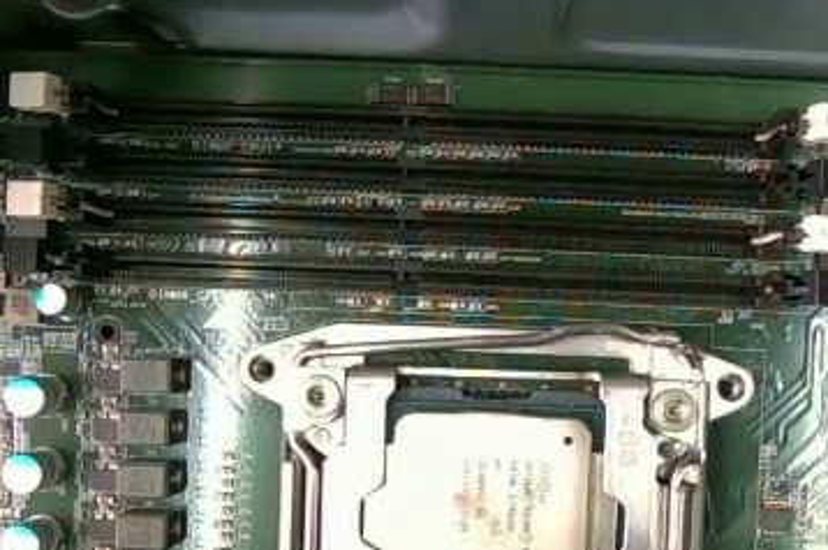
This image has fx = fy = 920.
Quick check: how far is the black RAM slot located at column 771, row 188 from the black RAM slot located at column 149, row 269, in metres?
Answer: 0.124 m
